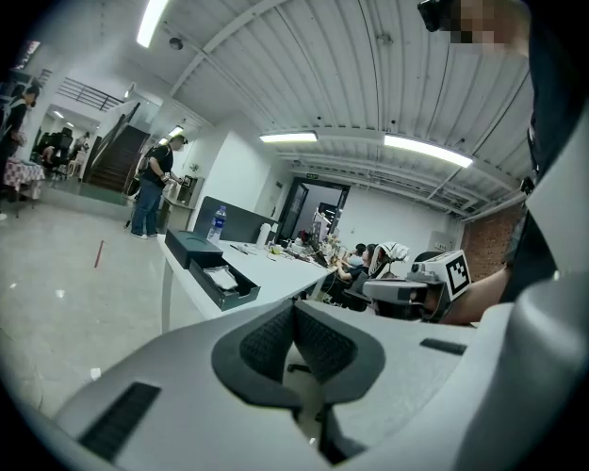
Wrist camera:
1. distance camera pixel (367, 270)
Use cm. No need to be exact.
145 centimeters.
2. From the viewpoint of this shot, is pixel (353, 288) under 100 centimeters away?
No.
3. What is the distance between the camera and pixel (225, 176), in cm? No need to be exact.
257 centimeters.
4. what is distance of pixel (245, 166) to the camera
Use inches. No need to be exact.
112 inches.
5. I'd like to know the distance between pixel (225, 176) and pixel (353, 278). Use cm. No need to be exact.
285 centimeters.
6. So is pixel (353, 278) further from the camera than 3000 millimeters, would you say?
No.
